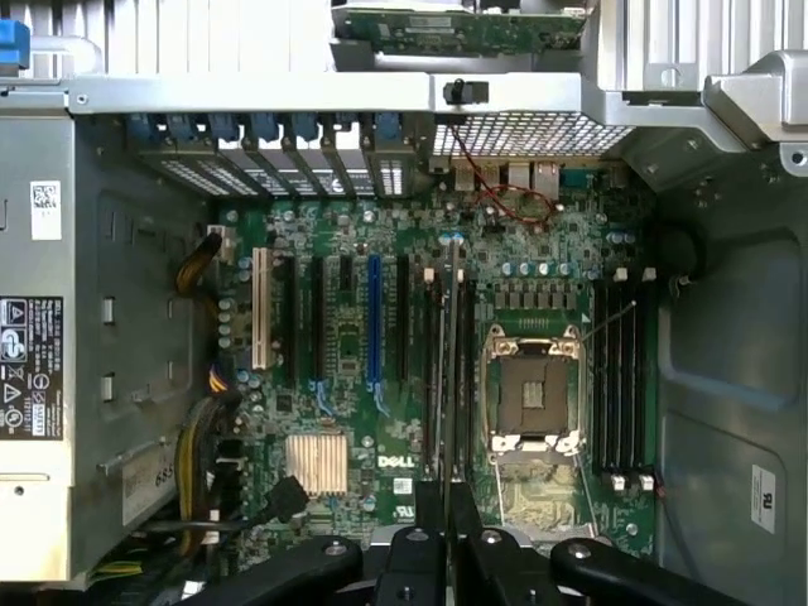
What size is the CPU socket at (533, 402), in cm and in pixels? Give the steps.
Actual size: about 8.7 cm
Endpoints: (533, 337), (533, 457)
Size in the image = 457 - 337 = 120 px
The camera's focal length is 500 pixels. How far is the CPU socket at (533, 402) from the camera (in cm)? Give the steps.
Depth = focal length * actual size / size in the image = 500 * 8.7 / 120 = 36.2 cm
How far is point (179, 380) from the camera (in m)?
0.323
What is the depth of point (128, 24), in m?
0.383
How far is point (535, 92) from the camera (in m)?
0.213
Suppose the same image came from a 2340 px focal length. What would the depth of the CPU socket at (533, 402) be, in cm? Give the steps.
Depth = focal length * actual size / size in the image = 2340 * 8.7 / 120 = 169.7 cm
